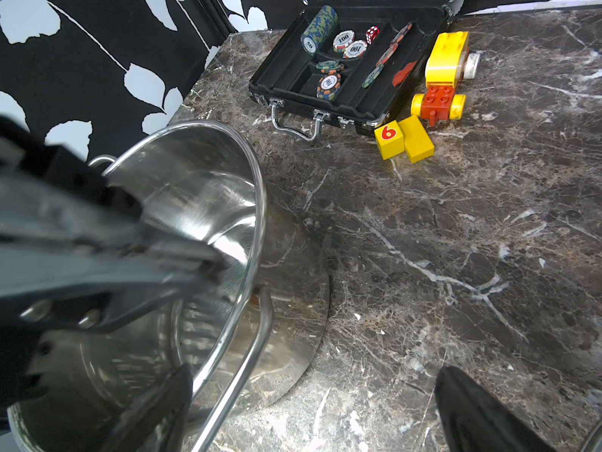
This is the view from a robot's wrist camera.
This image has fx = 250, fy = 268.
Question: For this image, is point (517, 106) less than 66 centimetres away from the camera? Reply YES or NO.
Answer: YES

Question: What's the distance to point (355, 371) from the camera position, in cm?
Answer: Close to 25.8 centimetres.

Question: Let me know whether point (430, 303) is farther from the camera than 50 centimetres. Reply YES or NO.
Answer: NO

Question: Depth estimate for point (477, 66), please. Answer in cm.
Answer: 32.9 centimetres from the camera.

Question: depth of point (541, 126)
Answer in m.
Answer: That's 0.278 metres.

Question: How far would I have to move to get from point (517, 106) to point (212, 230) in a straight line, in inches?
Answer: That's roughly 16.0 inches.

